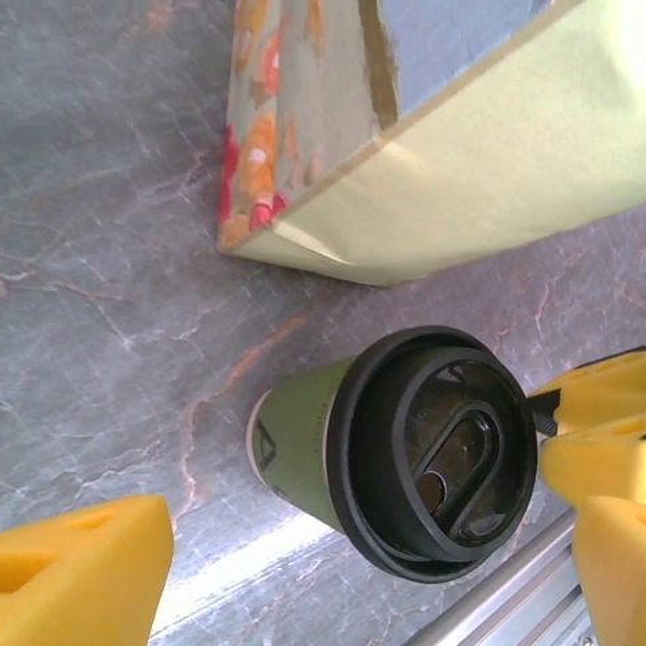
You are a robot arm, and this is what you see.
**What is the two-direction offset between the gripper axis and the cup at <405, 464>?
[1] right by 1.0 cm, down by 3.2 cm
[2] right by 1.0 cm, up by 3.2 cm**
1

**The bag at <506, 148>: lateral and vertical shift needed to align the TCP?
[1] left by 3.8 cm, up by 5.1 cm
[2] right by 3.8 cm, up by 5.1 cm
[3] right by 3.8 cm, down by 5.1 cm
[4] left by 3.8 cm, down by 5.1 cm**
2

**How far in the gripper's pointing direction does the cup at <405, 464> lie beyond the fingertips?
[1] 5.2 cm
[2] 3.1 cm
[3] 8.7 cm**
1

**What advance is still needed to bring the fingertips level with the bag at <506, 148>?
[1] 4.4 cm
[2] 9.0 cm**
2

